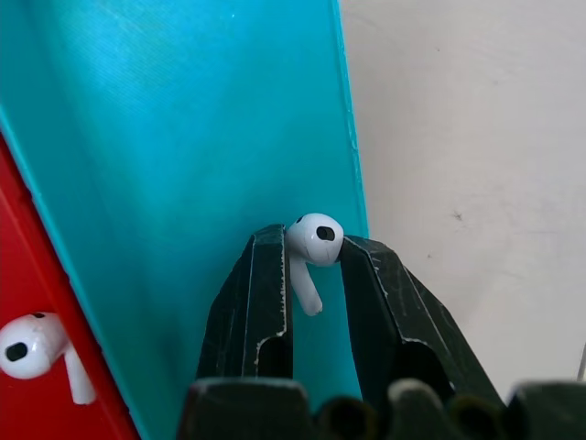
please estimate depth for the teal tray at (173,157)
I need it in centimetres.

9.7 cm

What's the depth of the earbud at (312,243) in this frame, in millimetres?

92 mm

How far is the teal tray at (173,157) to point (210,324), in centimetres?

5.0 cm

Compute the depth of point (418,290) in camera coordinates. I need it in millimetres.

71 mm

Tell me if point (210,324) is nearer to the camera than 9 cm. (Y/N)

Y

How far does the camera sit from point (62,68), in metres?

0.085 m

